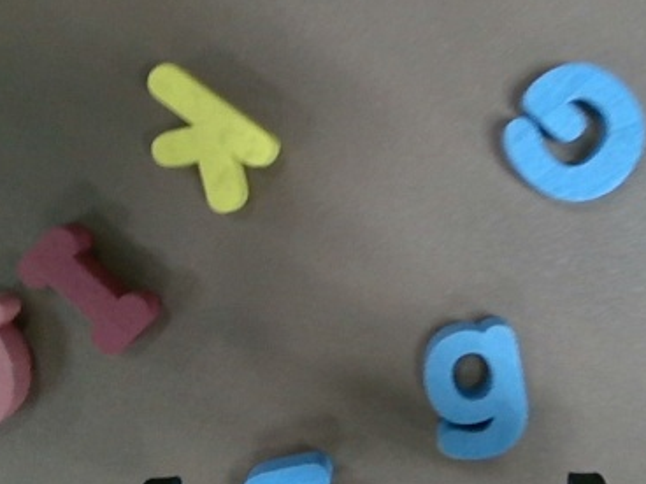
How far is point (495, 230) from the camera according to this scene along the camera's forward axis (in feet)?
0.545

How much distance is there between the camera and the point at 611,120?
15.2cm

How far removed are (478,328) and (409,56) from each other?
69 millimetres

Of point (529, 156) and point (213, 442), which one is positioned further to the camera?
point (213, 442)

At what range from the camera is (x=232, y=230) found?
175mm

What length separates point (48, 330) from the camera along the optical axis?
18.5 centimetres

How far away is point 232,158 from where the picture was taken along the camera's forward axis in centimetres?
16.6

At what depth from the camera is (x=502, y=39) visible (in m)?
0.162

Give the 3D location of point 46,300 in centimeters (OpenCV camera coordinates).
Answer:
(-7.0, 1.5, 18.4)

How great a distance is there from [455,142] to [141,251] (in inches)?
3.29

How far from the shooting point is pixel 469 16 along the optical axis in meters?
0.162

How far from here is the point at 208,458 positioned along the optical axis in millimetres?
182

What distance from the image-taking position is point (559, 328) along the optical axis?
166 millimetres

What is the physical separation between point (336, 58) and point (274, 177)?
0.109ft

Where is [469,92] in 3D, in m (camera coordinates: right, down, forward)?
(0.036, -0.037, 0.164)

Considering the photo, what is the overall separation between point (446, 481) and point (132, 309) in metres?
0.090

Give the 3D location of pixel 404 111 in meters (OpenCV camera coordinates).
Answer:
(0.020, -0.032, 0.167)

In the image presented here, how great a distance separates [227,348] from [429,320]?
0.171 ft
